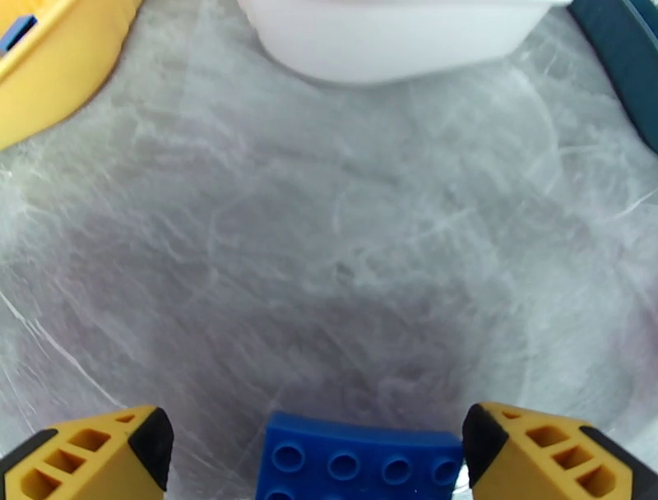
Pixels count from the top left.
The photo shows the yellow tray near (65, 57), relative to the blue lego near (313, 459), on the left.
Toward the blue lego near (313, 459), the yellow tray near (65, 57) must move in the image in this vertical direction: down.
